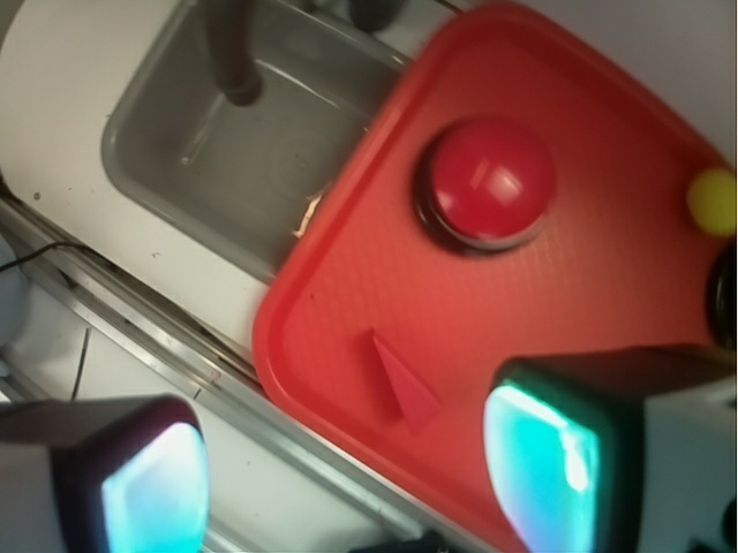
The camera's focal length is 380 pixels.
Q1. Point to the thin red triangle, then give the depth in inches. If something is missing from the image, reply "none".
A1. (x=404, y=385), 9 inches

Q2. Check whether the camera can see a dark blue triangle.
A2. no

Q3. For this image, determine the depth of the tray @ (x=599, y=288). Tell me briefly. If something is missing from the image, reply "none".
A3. 9 inches from the camera.

